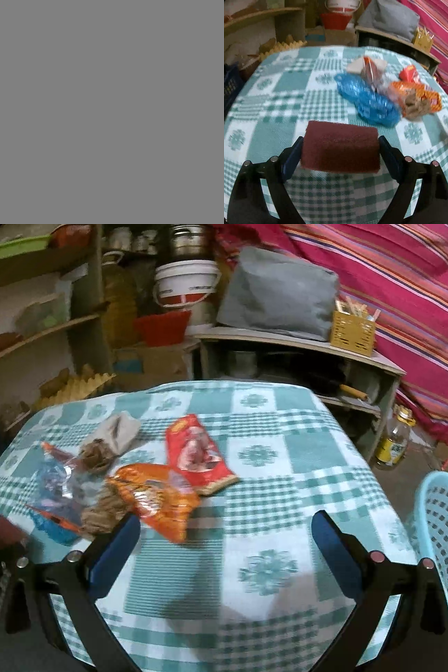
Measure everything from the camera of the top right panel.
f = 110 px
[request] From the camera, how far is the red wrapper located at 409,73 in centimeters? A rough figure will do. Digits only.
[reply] 22
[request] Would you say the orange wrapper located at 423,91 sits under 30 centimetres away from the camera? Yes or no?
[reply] Yes.
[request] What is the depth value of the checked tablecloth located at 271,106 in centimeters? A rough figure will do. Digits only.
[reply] 17
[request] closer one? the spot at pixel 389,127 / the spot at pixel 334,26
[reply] spot at pixel 389,127
